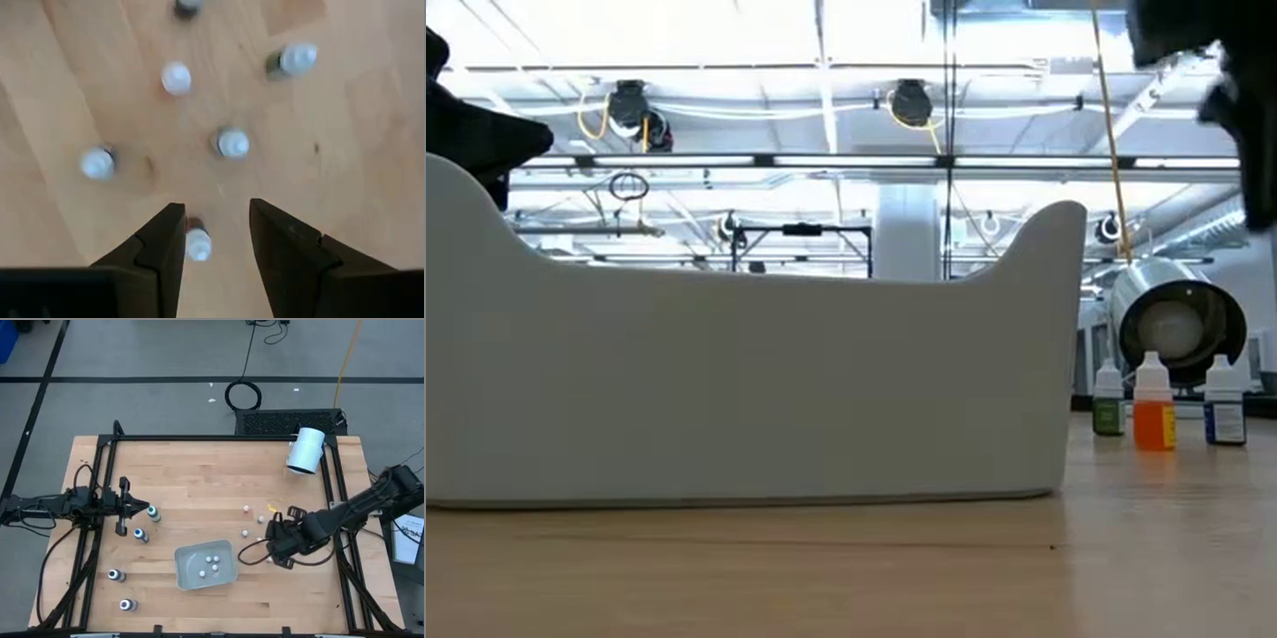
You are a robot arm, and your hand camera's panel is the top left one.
How far is the bottles located at column 232, row 144 displaced sideways from the gripper fingers? right: 1.6 cm
How far should I advance the hand so its fingertips are level with the bottles located at column 232, row 144? roughly 7.5 cm
